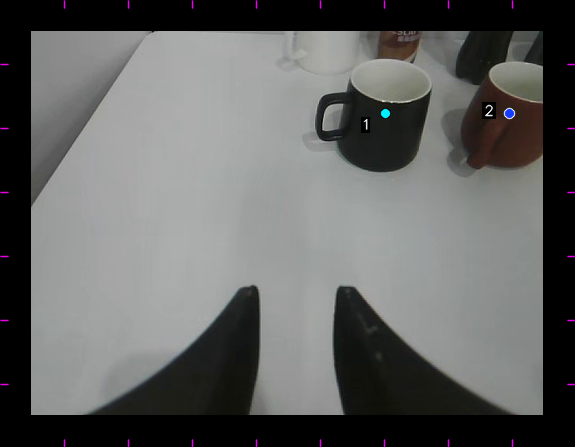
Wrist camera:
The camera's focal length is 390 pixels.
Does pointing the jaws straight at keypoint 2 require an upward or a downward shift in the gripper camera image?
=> Up.
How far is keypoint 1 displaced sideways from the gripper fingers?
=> 8.9 centimeters to the right.
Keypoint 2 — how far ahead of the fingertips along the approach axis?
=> About 28.9 centimeters.
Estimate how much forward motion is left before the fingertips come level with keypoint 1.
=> About 28.5 centimeters.
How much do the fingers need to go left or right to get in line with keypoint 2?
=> 20.7 centimeters to the right.
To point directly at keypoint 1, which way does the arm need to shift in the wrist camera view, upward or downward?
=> Up.
